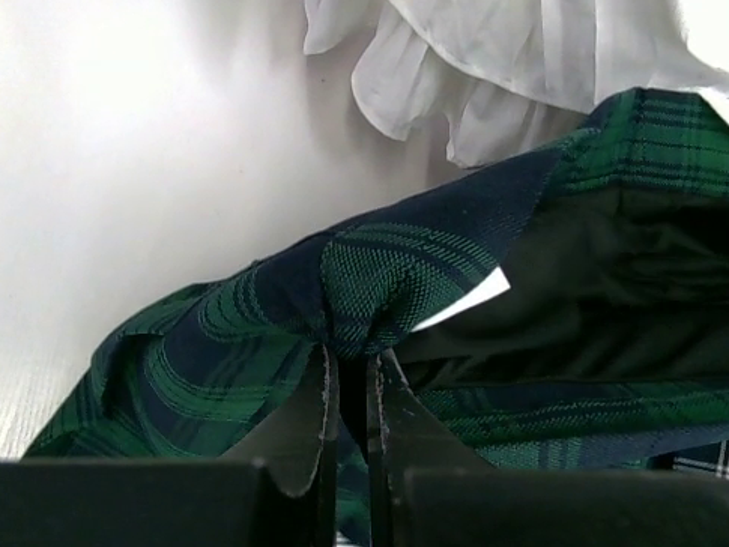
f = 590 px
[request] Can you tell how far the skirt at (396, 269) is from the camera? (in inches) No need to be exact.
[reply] It's about 5 in away.
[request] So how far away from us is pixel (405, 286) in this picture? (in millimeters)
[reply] 138 mm from the camera.
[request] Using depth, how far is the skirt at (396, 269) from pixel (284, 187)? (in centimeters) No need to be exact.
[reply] It's about 35 cm.
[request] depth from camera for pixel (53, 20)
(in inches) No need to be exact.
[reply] Pixel (53, 20) sits about 17 in away.
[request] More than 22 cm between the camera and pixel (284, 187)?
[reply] Yes.
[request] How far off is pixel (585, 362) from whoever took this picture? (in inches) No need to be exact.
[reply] 12 in, roughly.
